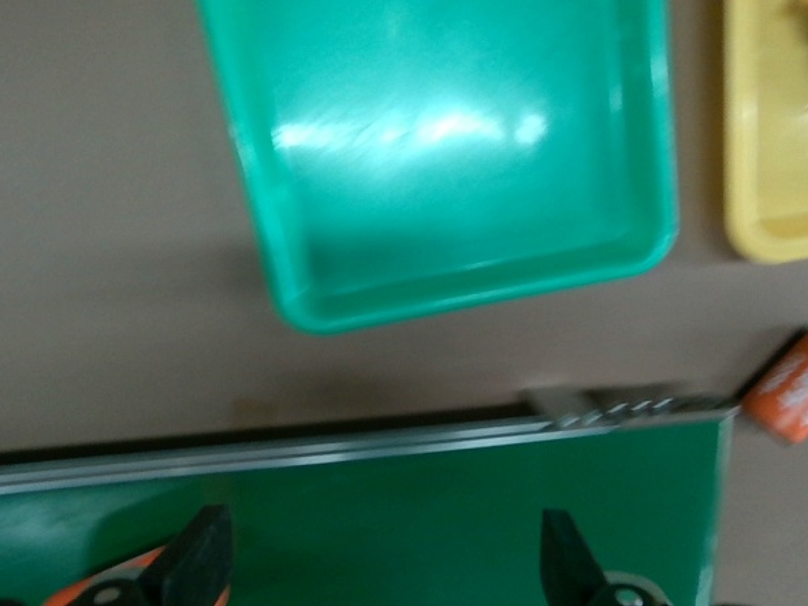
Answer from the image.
Input: need to line the fingers up with the yellow tray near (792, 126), which way, left or right?
Output: Right.
Input: Looking down the gripper's axis, how far ahead of the tips is the yellow tray in centimetres? Roughly is fine. Don't use digits.
Output: Twenty centimetres.
